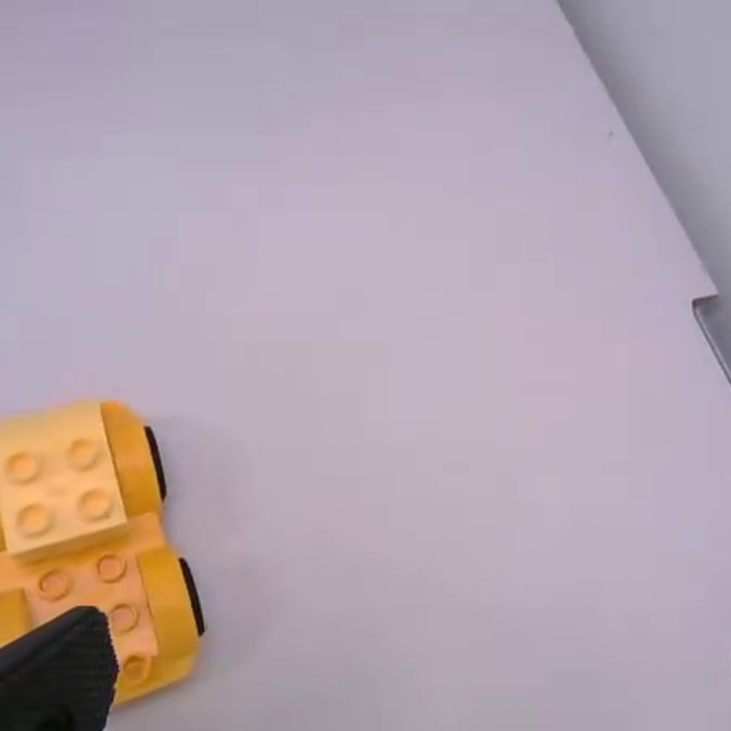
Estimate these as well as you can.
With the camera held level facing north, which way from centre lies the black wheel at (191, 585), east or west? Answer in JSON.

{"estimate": "west"}

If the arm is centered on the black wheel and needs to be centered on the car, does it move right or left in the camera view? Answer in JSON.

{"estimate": "left"}

